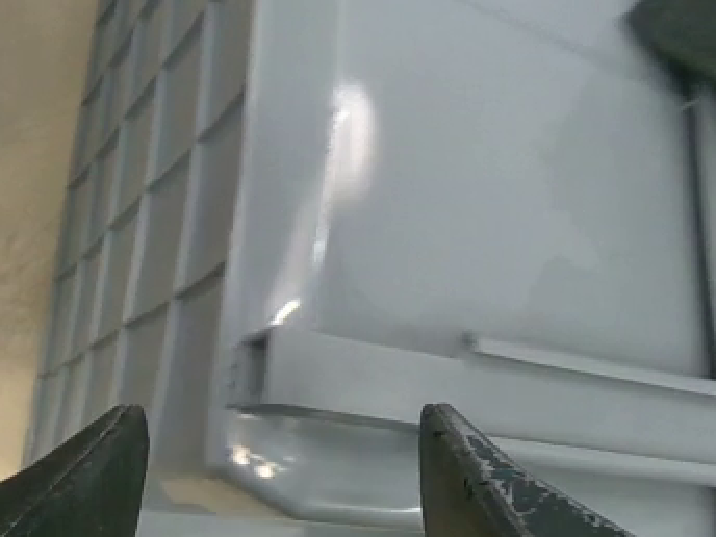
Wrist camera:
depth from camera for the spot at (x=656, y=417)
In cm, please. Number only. 23.1
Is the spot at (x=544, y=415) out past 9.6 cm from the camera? Yes.
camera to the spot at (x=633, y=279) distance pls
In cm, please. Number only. 25.3
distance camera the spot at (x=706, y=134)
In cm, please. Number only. 28.4
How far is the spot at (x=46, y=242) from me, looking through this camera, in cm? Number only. 43.6
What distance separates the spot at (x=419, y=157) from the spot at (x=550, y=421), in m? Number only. 0.079
